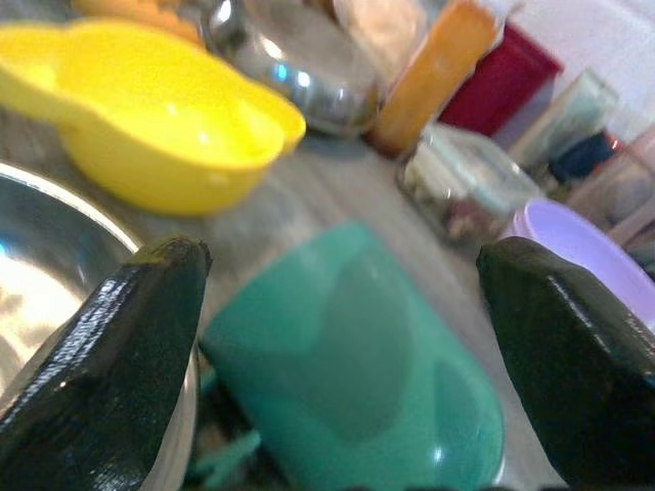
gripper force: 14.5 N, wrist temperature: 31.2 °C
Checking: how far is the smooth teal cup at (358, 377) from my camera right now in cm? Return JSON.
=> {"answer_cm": 12.8}
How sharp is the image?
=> Rather blurry and grainy.
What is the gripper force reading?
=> 14.5 N
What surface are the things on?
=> They are on a grey surface that looks like a counter or tabletop.
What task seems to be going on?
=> The gripper seems to be reaching, with its jaws open, for the green object between them.
